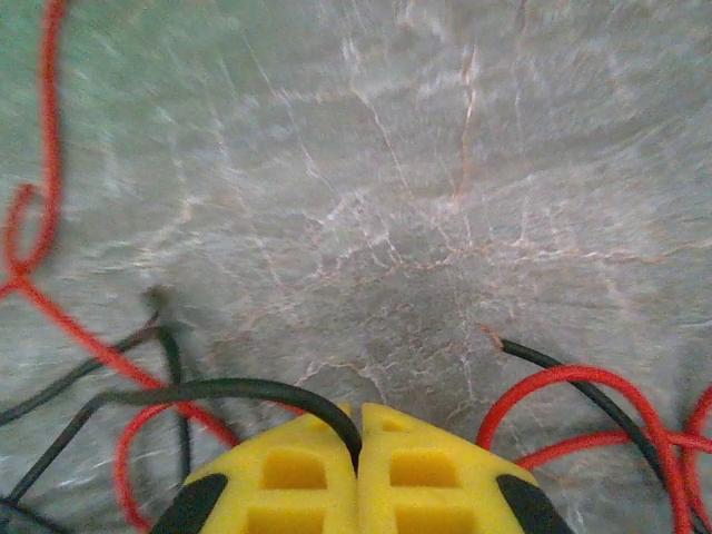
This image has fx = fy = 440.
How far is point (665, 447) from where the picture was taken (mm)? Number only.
106

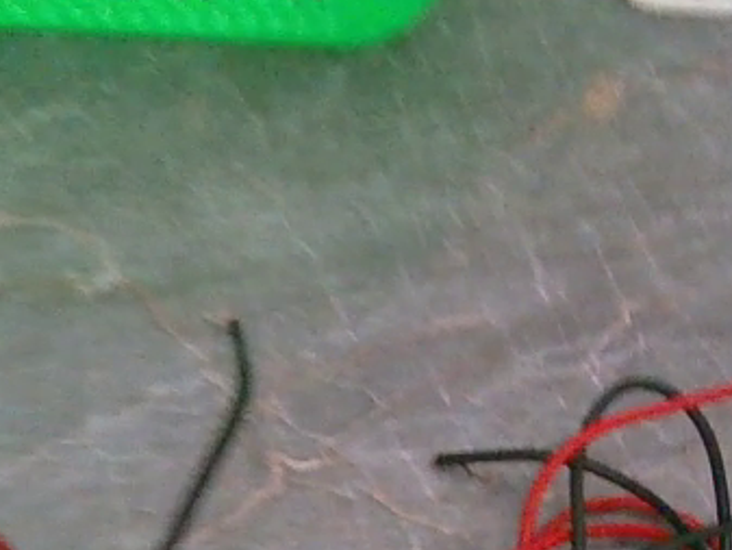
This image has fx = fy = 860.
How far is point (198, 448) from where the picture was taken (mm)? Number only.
211

